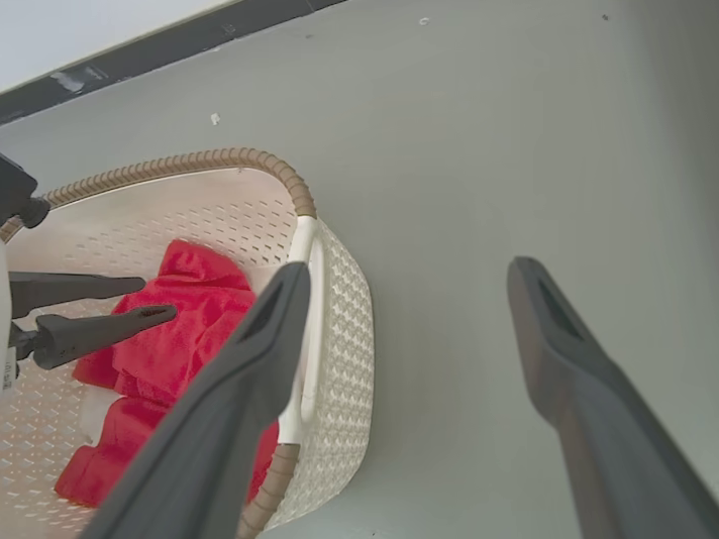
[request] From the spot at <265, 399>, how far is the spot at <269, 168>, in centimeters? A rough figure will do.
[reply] 22 centimeters
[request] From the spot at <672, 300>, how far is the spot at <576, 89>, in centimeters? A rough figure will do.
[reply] 20 centimeters
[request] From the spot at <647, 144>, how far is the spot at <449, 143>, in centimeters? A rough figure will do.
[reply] 16 centimeters
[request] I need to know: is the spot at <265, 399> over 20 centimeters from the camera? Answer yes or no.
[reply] no
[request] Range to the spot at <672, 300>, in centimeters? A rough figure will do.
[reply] 33 centimeters
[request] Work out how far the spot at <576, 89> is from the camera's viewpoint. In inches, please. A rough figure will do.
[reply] 16 inches
